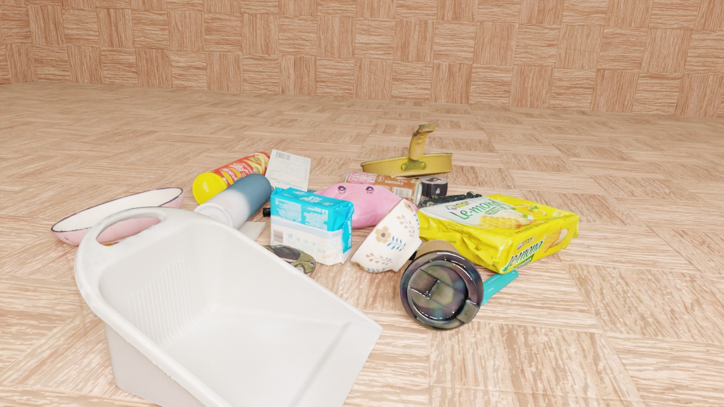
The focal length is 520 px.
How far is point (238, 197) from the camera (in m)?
0.821
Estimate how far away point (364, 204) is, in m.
0.838
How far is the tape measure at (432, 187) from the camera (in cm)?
109.5
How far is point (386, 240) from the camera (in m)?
0.684
